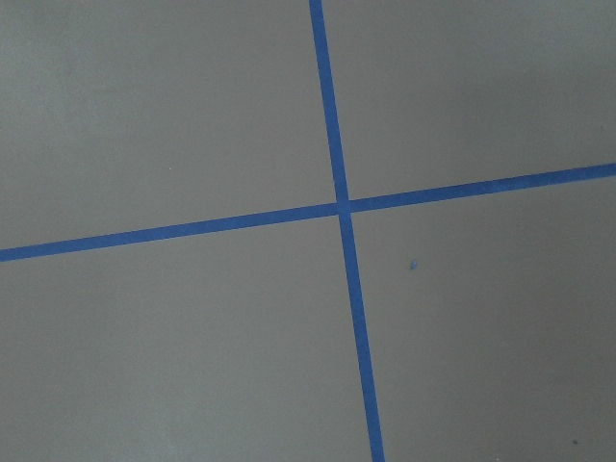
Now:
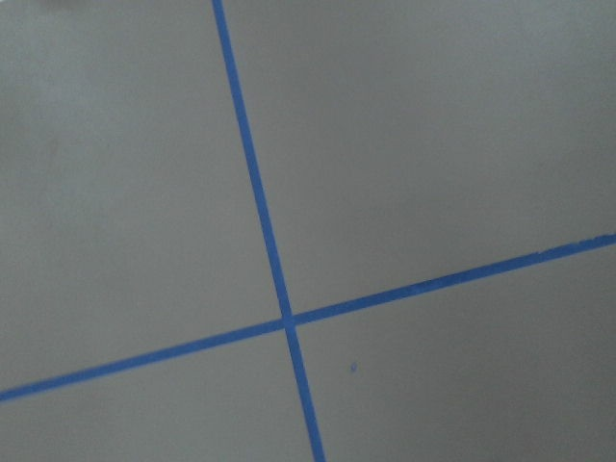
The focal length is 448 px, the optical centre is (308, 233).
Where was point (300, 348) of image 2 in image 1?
[354, 238]
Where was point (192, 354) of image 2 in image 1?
[229, 232]
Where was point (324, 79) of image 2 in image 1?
out of view
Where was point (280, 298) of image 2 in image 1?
[337, 179]
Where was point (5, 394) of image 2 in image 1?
[9, 253]
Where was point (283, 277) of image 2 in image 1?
[343, 155]
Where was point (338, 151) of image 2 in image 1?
[427, 11]
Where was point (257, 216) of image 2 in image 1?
[320, 79]
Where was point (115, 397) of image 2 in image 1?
[135, 269]
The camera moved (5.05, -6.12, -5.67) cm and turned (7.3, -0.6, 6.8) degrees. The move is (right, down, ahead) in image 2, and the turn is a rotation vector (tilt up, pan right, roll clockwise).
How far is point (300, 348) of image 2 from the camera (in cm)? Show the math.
Same point in image 1: (354, 238)
Lens distortion: small
With the camera's turn undone = (354, 238) rotated by (-7.3, 0.6, -6.8) degrees = (363, 290)
Shift in x = 363 − 300 = 63 px
Pixels from centre = 363 − 308 = 55 px
Depth = (focal length × move right − pixels from centre × move ahead) ÷ shift = (448 × 5.05 − 55 × (-5.67)) ÷ 63 = (2262.4 − (-311.85)) ÷ 63 = 2574.25 ÷ 63 = 40.9 cm
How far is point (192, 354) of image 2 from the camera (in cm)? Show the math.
Same point in image 1: (229, 232)
Lens distortion: small
With the camera's turn undone = (229, 232) rotated by (-7.3, 0.6, -6.8) degrees = (237, 298)
Shift in y = 298 − 354 = -56 px
Pixels from centre = 298 − 233 = 65 px
Depth = (focal length × move down − pixels from centre × move ahead) ÷ shift = (448 × (-6.12) − 65 × (-5.67)) ÷ (-56) = (-2741.76 − (-368.55)) ÷ (-56) = -2373.21 ÷ (-56) = 42.4 cm
